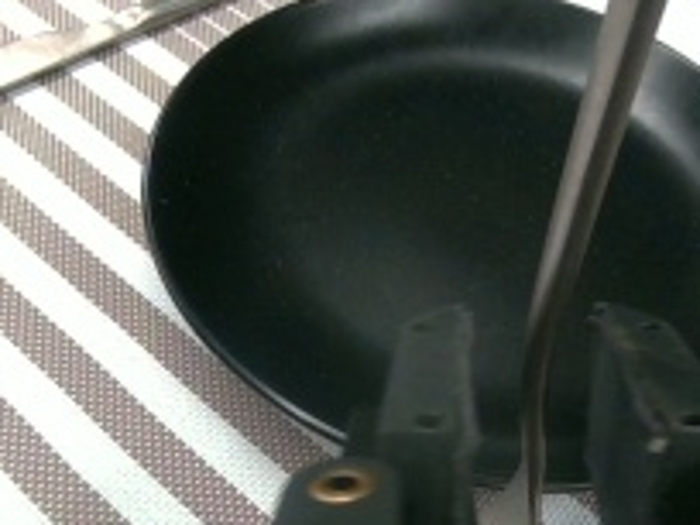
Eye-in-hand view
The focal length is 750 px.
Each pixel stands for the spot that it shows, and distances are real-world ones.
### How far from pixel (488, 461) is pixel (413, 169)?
11.7 cm

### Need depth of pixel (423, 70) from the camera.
28.8 cm

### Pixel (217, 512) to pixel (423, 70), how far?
17.9 cm

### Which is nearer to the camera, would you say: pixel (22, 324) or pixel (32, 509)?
pixel (32, 509)

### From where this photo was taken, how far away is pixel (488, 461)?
17.3 cm

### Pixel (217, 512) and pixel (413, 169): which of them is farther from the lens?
pixel (413, 169)

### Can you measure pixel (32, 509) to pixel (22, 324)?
5.6 cm

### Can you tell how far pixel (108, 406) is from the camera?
20.5 cm

